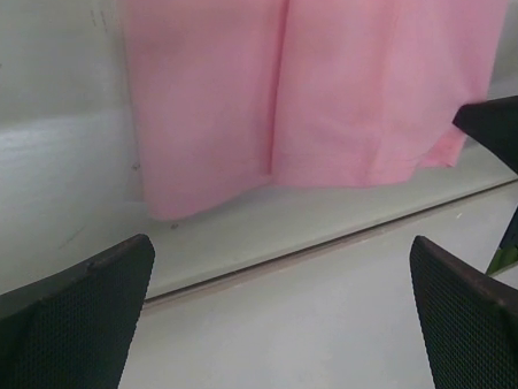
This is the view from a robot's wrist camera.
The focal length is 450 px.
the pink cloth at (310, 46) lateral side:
right
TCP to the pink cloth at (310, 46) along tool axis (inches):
4.2
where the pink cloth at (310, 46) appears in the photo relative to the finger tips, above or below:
above
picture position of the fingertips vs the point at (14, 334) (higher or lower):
higher
